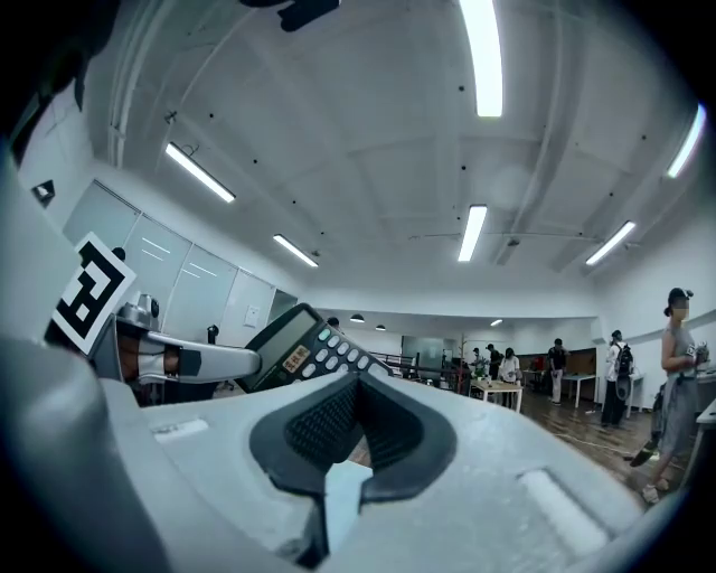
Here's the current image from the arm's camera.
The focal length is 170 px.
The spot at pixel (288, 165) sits 221.5 centimeters from the camera.
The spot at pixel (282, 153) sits 202.0 centimeters from the camera.
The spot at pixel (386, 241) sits 369.0 centimeters from the camera.
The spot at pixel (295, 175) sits 240.0 centimeters from the camera.
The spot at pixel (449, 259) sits 377.7 centimeters from the camera.
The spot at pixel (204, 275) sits 249.3 centimeters from the camera.
